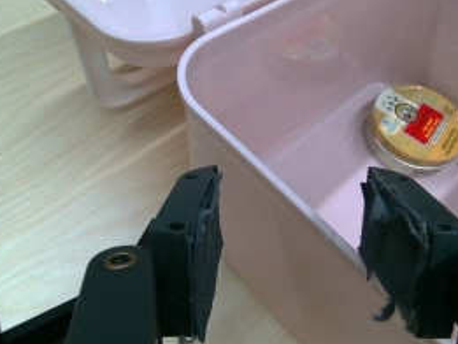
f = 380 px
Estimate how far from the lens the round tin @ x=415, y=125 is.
Approximately 269 millimetres.
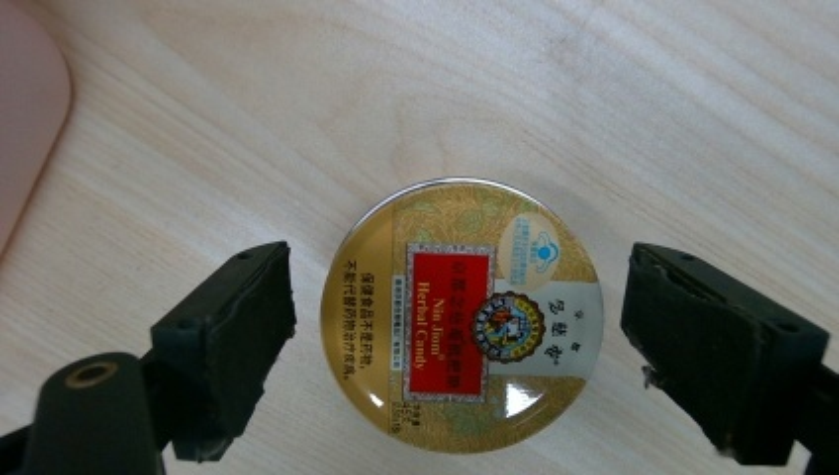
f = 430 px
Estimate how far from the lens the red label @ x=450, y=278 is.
Approximately 104 millimetres.
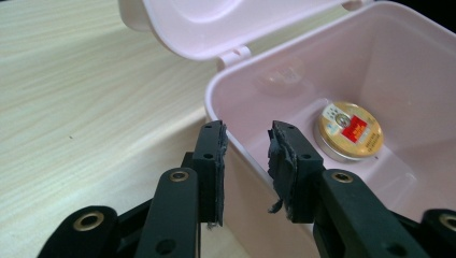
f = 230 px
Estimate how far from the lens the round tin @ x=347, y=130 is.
Approximately 248 millimetres.
